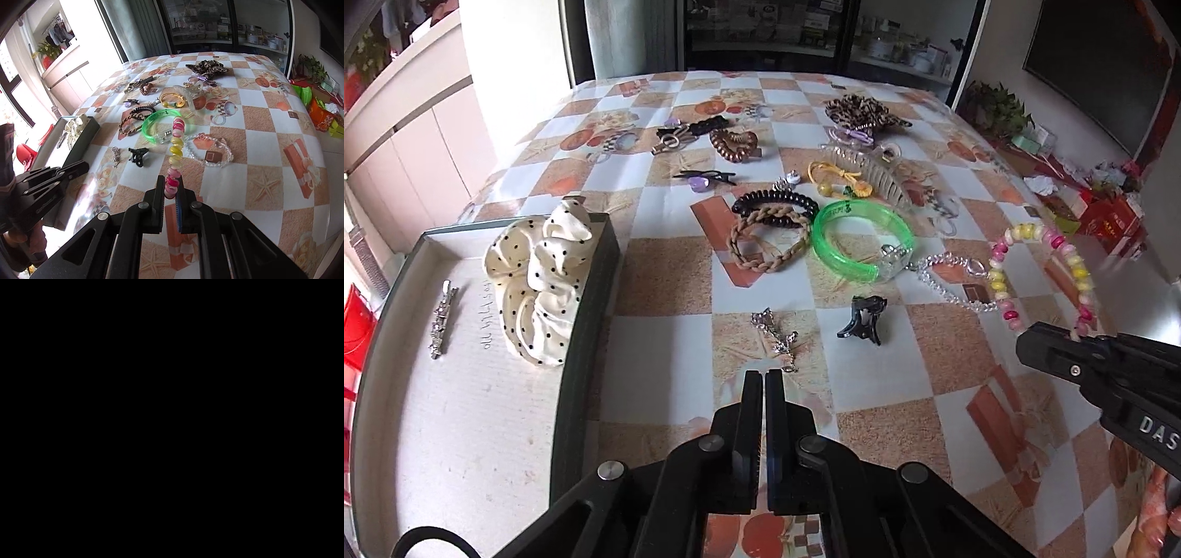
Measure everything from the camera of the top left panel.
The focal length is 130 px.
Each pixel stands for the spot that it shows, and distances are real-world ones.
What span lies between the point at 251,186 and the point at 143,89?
0.34 meters

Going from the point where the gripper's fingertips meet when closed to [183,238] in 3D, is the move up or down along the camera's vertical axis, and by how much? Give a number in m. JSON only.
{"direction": "down", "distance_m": 0.078}

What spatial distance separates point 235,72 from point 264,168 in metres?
0.30

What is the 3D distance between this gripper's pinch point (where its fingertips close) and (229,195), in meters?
0.09

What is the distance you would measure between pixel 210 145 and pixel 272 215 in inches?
5.73

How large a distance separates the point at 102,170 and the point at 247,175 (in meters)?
0.25

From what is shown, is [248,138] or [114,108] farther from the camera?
[114,108]

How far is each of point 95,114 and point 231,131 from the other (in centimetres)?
36.4

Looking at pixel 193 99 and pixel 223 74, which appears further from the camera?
pixel 223 74

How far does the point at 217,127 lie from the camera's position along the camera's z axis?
21.8 cm

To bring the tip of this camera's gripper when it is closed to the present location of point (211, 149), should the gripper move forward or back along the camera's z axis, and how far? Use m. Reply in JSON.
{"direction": "forward", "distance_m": 0.069}

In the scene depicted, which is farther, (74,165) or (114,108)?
(114,108)

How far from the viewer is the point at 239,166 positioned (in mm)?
171

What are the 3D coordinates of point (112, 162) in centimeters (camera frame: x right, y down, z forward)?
(-10.6, 3.0, 23.1)

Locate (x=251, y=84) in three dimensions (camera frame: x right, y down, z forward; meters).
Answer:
(0.211, -0.158, 0.262)

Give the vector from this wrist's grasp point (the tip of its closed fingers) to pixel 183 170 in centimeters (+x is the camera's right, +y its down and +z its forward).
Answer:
(2.1, -0.2, 6.1)

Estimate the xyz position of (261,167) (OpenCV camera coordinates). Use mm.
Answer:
(135, 31, 158)

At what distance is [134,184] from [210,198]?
4.49 inches

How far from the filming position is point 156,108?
0.944 feet

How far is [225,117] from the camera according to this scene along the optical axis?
22.7cm

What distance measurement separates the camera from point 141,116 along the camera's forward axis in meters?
0.26

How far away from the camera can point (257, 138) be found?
0.18m

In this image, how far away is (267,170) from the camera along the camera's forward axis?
15.2 cm

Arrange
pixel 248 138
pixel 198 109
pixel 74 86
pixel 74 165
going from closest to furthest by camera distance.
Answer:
pixel 74 165 → pixel 248 138 → pixel 198 109 → pixel 74 86

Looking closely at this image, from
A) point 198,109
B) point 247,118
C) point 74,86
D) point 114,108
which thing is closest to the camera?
point 247,118

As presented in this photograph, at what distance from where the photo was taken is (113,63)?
0.64 meters

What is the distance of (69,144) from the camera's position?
0.861 ft
